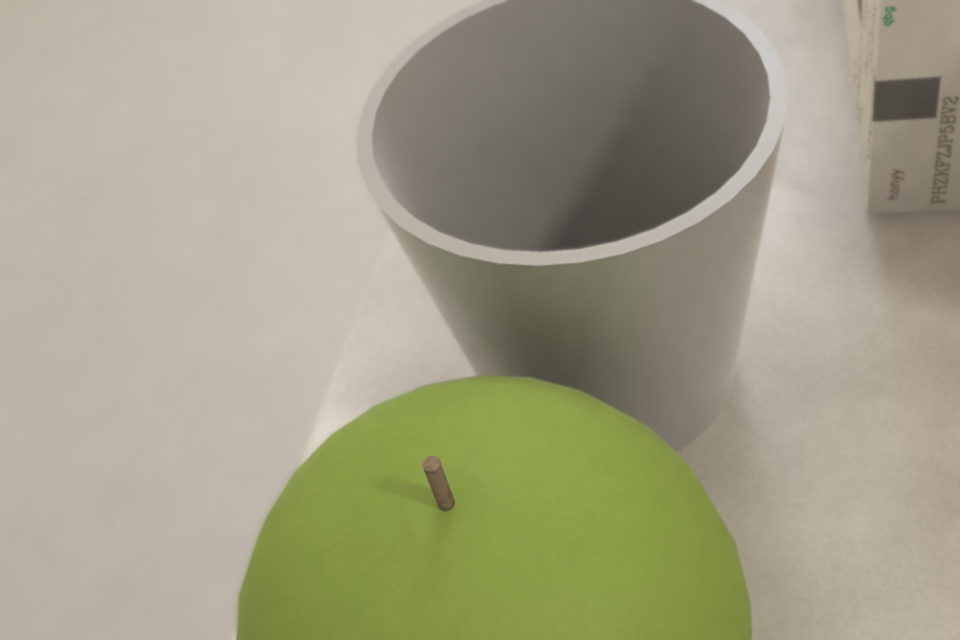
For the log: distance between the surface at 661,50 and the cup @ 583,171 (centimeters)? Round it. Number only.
4
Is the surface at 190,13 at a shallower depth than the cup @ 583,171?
No
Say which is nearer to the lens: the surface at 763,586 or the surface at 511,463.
surface at 511,463
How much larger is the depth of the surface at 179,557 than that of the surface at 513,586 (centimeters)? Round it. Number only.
109
